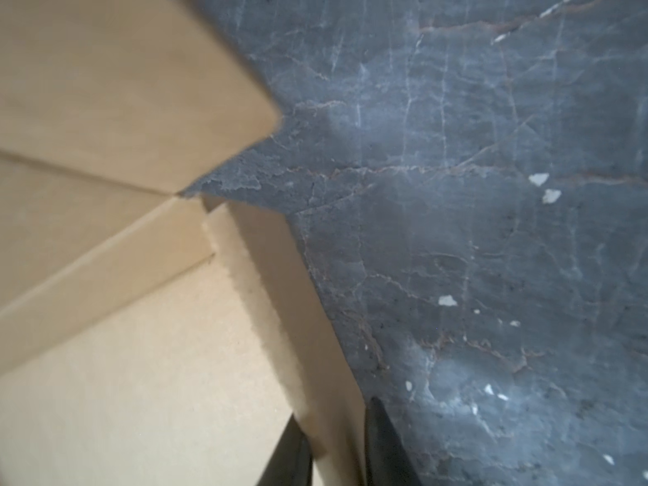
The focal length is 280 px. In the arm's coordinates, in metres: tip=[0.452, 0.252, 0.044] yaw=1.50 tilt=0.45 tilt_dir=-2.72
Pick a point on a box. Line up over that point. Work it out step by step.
Box: pixel (149, 344)
Where the gripper would land: (337, 409)
Error right in the picture ≈ -0.099 m
Error up in the picture ≈ 0.005 m
Picture right, in the arm's axes = (cos(yaw), sin(yaw)) = (cos(1.50), sin(1.50)) = (0.071, 0.997)
Picture up, in the arm's axes = (-sin(yaw), cos(yaw)) = (-0.997, 0.071)
Move = error right × picture right + error up × picture up = -0.099 × (0.071, 0.997) + 0.005 × (-0.997, 0.071) = (-0.012, -0.098) m
Target = tip + move = (0.452, 0.252) + (-0.012, -0.098) = (0.440, 0.154) m
Length of the move = √((-0.012)² + (-0.098)²) = 0.099 m
Lined up before the move (within 0.02 m)? 0.099 ≥ 0.02, so no
